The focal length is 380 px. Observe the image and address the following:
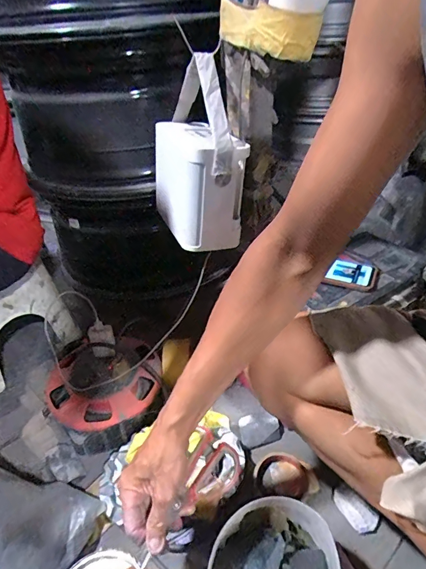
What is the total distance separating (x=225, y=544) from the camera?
1.588 ft

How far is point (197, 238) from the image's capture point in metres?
0.578

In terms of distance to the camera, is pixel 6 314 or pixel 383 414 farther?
pixel 6 314

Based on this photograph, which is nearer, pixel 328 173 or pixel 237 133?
pixel 328 173

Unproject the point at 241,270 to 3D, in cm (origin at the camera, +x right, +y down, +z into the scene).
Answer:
(3.1, -1.5, 40.8)

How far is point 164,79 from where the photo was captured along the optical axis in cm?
68.6

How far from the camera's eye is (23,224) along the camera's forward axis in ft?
2.138

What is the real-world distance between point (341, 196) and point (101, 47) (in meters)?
0.527

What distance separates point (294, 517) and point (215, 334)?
0.274 m

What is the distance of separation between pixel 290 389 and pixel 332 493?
0.785 ft

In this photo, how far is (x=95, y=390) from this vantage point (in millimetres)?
644

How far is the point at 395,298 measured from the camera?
2.189ft

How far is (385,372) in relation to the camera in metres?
0.416

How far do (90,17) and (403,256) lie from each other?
2.261 feet

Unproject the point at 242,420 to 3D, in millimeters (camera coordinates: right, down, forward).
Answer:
(53, 241, 674)

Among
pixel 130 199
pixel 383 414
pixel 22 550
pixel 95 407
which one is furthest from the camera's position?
pixel 130 199

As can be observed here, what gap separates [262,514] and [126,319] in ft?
2.046

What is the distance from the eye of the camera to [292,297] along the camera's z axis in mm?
396

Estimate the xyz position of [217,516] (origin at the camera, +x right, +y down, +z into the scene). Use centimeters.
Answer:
(0.6, 33.6, 55.4)

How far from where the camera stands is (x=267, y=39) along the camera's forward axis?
1.575ft

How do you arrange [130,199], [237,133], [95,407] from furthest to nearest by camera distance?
1. [130,199]
2. [95,407]
3. [237,133]

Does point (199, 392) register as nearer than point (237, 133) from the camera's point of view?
Yes

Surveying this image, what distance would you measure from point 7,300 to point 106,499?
0.396 meters
